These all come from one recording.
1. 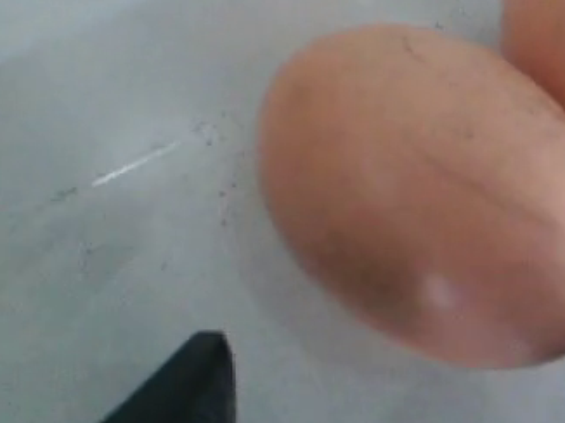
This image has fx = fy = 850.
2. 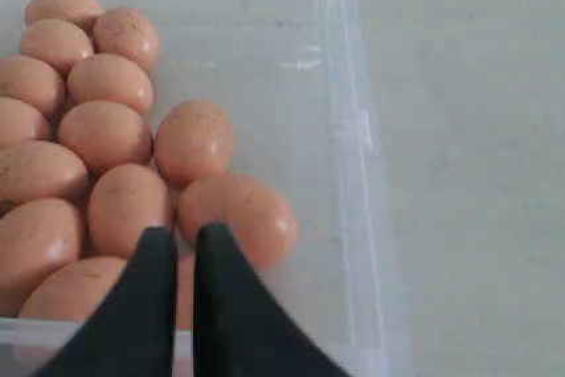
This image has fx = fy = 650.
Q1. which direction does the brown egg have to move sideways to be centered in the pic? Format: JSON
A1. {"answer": "right"}

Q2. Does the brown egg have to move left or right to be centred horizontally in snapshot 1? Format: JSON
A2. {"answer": "left"}

